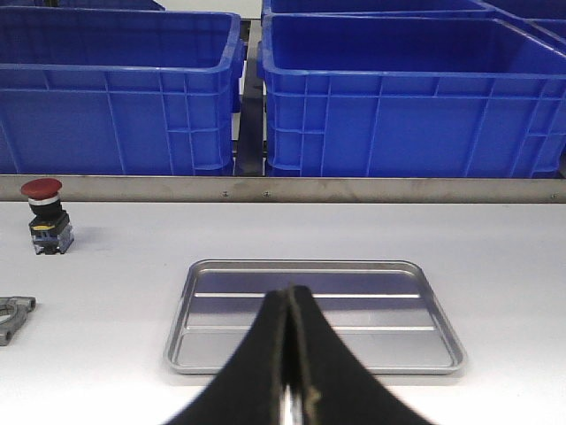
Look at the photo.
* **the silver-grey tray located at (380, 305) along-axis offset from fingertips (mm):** 251
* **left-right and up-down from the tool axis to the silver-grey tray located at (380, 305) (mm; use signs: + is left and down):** [-89, 162]
